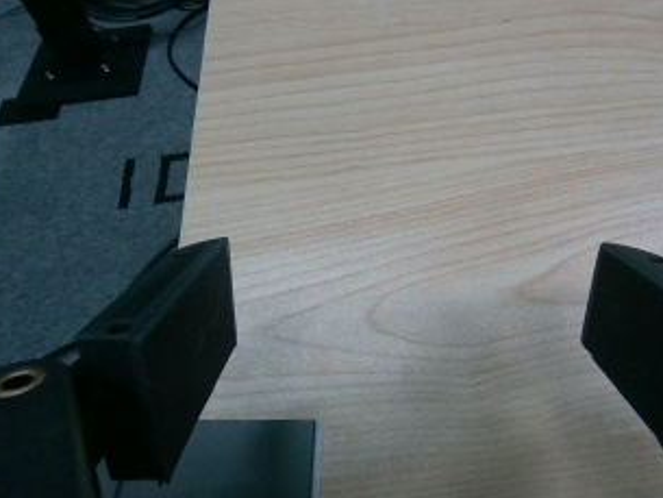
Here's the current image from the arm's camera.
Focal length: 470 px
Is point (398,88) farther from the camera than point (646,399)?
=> yes
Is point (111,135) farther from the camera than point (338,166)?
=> yes
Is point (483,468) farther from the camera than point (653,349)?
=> yes
